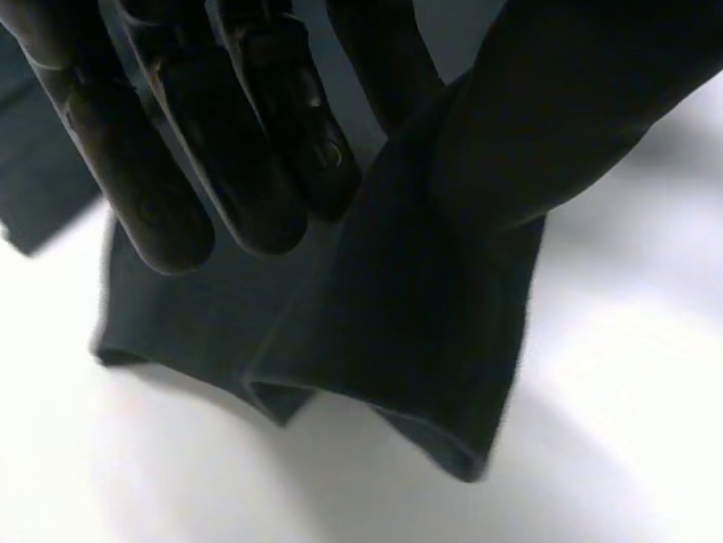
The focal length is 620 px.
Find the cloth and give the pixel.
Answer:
(416, 334)

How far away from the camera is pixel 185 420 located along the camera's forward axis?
12.41 inches

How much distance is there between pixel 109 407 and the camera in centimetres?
32.9

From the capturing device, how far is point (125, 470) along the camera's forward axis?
312 mm

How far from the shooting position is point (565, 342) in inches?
11.06

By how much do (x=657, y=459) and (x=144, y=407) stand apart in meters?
0.243

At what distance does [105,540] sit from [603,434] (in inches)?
9.37

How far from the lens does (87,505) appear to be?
0.310 m

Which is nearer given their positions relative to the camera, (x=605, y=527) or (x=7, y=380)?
(x=605, y=527)

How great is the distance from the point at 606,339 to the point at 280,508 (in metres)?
0.165

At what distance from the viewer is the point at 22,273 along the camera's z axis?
38.8 centimetres

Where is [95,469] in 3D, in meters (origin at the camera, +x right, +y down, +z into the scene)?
(-0.138, 0.102, 0.317)

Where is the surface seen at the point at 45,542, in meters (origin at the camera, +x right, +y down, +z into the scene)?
(-0.160, 0.137, 0.308)

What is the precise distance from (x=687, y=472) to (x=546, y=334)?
3.00 inches

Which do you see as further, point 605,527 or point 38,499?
point 38,499

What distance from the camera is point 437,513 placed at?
265mm

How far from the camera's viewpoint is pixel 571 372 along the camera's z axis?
0.275 m
